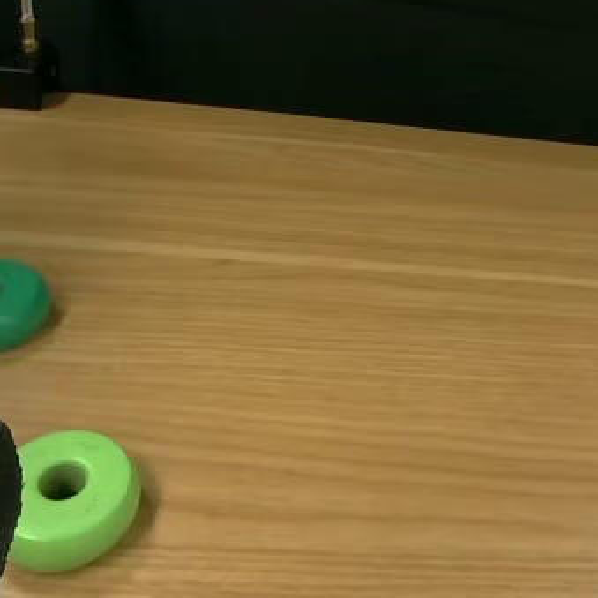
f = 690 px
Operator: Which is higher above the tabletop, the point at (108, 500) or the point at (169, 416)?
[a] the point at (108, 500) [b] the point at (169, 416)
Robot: [a]
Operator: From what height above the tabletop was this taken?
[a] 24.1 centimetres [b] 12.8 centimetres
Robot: [a]
